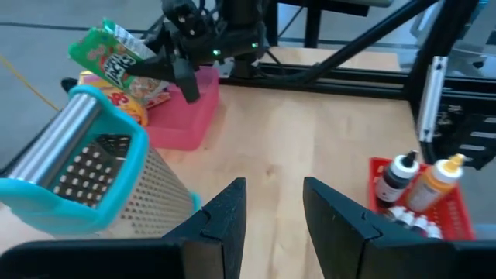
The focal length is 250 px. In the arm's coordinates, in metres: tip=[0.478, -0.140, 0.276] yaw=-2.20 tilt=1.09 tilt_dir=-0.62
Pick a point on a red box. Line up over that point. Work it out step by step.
Red box: pixel (446, 213)
Going straight down, the gripper lands: below the picture
Error right in the picture ≈ 0.251 m
Error up in the picture ≈ 0.096 m
Picture right, in the arm's axes = (cos(yaw), sin(yaw)) = (cos(-2.20), sin(-2.20)) = (-0.589, -0.808)
Picture up, in the arm's axes = (-sin(yaw), cos(yaw)) = (0.808, -0.589)
Move = error right * picture right + error up * picture up = 0.251 * (-0.589, -0.808) + 0.096 * (0.808, -0.589) = (-0.070, -0.259) m
Goal = tip + move = (0.478, -0.140) + (-0.070, -0.259) = (0.408, -0.399) m
Length of the move = sqrt((-0.070)^2 + (-0.259)^2) = 0.268 m
Lined up before the move (within 0.02 m)? 0.268 >= 0.02, so no
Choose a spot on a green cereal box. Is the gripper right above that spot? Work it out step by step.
Green cereal box: pixel (109, 49)
Going straight down, the gripper lands: below the picture
Error right in the picture ≈ -0.203 m
Error up in the picture ≈ 0.259 m
Picture right, in the arm's axes = (cos(yaw), sin(yaw)) = (cos(-2.20), sin(-2.20)) = (-0.589, -0.808)
Picture up, in the arm's axes = (-sin(yaw), cos(yaw)) = (0.808, -0.589)
Move = error right * picture right + error up * picture up = -0.203 * (-0.589, -0.808) + 0.259 * (0.808, -0.589) = (0.329, 0.011) m
Goal = tip + move = (0.478, -0.140) + (0.329, 0.011) = (0.807, -0.129) m
Length of the move = sqrt(0.329^2 + 0.011^2) = 0.329 m
Lined up (within 0.02 m)? 0.329 >= 0.02, so no
